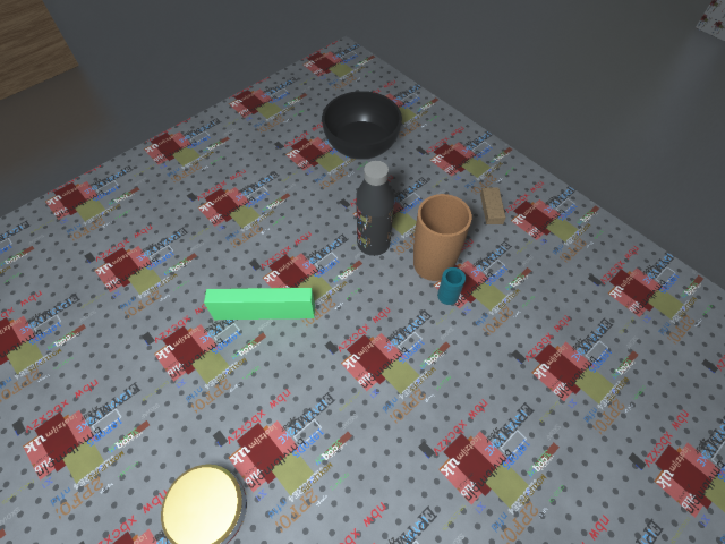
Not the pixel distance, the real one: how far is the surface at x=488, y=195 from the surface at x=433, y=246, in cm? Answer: 19.7 cm.
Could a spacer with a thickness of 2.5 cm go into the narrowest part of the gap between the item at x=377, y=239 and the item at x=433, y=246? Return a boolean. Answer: True
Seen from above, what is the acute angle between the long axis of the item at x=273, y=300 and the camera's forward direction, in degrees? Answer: 89 degrees.
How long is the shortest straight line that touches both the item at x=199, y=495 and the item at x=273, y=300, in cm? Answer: 19.2 cm.
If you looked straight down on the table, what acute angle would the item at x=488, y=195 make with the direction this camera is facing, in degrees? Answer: 2 degrees.
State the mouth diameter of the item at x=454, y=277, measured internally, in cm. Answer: 2.1 cm.
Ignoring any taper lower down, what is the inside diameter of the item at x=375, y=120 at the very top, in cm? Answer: 12.4 cm.
